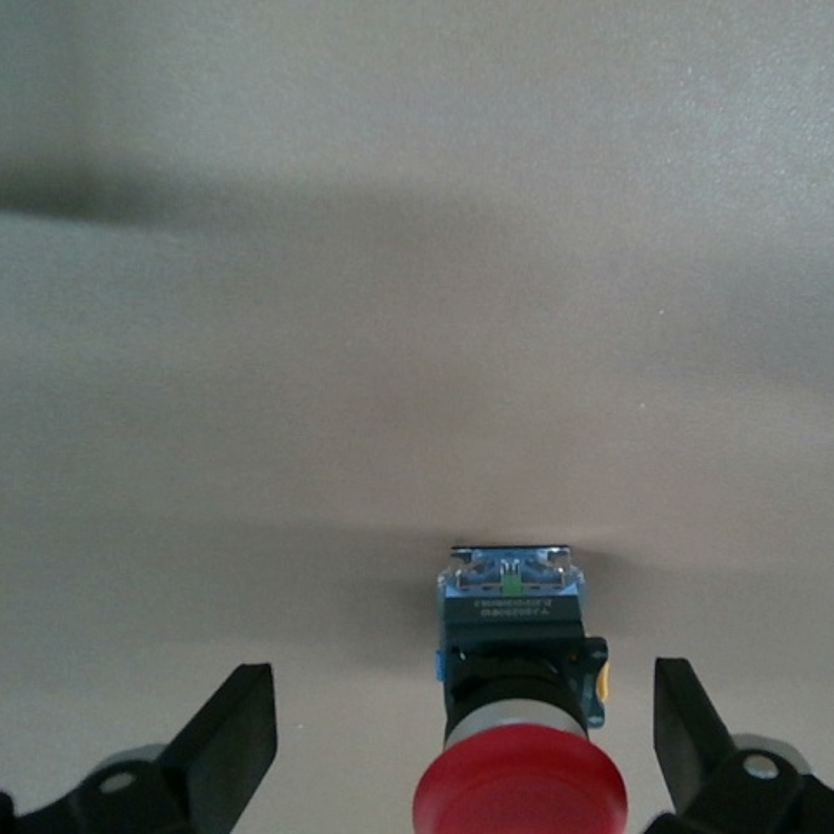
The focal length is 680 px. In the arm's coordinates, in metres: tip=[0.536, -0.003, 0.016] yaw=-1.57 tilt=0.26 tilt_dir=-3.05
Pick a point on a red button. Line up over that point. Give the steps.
Red button: at (520, 791)
Going straight down, the gripper lands at: (467, 679)
Gap right in the picture ≈ 0.011 m
Gap up in the picture ≈ 0.011 m (as if seen from straight overhead; perspective puts the point's pixel below the landing spot)
Picture right, in the arm's axes = (cos(yaw), sin(yaw)) = (cos(-1.57), sin(-1.57)) = (0.001, -1.000)
Picture up, in the arm's axes = (-sin(yaw), cos(yaw)) = (1.000, 0.001)
Move = gap right * picture right + gap up * picture up = 0.011 * (0.001, -1.000) + 0.011 * (1.000, 0.001) = (0.011, -0.011) m
New position = tip + move = (0.536, -0.003) + (0.011, -0.011) = (0.547, -0.014) m
Length of the move = sqrt(0.011^2 + (-0.011)^2) = 0.016 m
Already lined up (within 0.02 m)? 0.016 < 0.02, so yes
